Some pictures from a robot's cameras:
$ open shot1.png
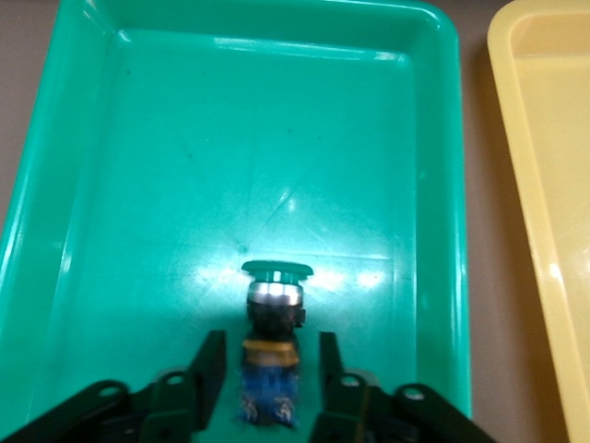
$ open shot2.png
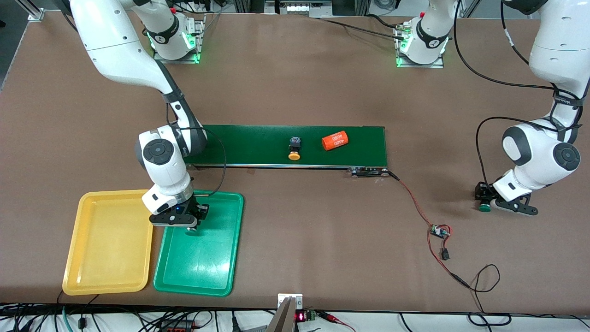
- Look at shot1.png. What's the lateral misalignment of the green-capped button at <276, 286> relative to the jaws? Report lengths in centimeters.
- Right: 0.1 cm.
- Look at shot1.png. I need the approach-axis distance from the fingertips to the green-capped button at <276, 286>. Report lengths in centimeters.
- 1.3 cm.
